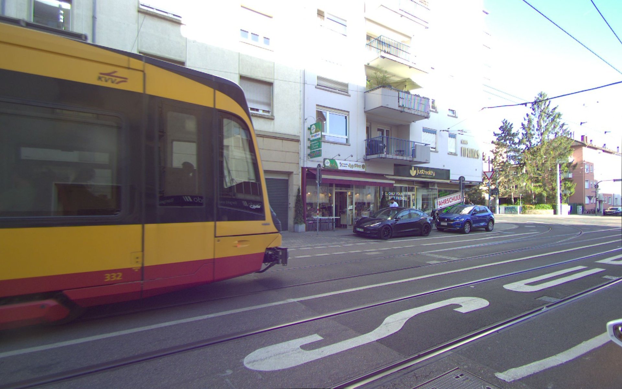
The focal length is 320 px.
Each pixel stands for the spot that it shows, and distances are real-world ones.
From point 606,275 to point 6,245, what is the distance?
9876 millimetres

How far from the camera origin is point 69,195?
142 inches

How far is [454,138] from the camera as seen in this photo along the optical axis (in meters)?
24.4

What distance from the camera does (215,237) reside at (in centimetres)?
451

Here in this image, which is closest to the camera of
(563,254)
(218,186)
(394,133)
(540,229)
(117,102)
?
(117,102)

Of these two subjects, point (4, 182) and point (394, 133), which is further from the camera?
point (394, 133)

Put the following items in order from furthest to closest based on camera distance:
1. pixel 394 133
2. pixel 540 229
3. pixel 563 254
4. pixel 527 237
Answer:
pixel 394 133
pixel 540 229
pixel 527 237
pixel 563 254

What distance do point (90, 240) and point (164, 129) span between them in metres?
1.51

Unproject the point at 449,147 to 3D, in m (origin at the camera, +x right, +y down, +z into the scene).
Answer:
(10.28, -3.61, 24.11)

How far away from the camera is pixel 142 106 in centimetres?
399

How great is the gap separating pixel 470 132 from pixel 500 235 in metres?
13.5

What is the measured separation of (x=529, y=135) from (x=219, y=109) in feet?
219

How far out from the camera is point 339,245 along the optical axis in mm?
11595

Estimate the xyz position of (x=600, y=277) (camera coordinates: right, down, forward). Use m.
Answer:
(5.79, 1.56, 6.43)

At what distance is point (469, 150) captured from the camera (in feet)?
83.8

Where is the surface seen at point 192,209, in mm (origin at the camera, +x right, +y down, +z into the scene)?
(-1620, 161, 4281)

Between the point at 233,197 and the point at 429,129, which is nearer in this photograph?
the point at 233,197

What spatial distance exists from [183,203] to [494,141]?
214 ft

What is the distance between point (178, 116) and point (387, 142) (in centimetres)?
1937

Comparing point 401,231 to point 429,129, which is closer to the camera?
point 401,231

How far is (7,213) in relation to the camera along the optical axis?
3261mm

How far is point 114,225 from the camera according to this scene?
149 inches

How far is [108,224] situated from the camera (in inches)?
147
